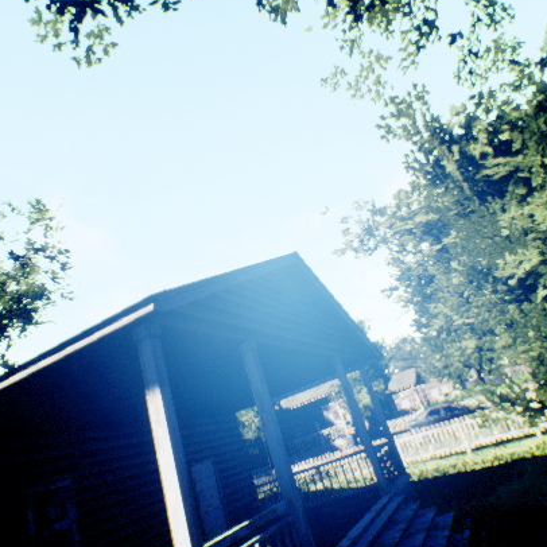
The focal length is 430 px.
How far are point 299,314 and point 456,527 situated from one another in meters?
5.52

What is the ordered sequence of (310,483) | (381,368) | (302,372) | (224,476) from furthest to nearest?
1. (381,368)
2. (310,483)
3. (224,476)
4. (302,372)

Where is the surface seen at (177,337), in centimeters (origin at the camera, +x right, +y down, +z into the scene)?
(-132, 88, 599)

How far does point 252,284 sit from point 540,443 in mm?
14355

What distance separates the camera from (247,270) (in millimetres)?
6994

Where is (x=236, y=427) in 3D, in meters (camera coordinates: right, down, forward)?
(-1.29, 5.38, 15.24)

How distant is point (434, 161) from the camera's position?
651 centimetres

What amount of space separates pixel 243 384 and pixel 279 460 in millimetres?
4384

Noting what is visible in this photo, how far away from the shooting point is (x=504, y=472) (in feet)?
44.4

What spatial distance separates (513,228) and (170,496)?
187 inches

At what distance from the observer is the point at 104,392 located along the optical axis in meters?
7.43

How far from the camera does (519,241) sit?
4.84 m

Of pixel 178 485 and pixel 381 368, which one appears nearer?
pixel 178 485

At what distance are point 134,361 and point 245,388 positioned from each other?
225 inches

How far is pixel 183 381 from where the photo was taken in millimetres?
8584

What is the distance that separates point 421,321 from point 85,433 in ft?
52.1

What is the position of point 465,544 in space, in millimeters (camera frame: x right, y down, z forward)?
(3536, 4996, 8043)

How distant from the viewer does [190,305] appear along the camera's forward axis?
6193 mm

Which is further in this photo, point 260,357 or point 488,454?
point 488,454

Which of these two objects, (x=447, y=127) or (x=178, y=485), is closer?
(x=178, y=485)

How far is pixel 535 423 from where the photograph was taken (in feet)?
16.7

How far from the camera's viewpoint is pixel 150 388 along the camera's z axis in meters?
4.92

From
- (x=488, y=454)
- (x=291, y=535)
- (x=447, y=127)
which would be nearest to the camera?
(x=447, y=127)
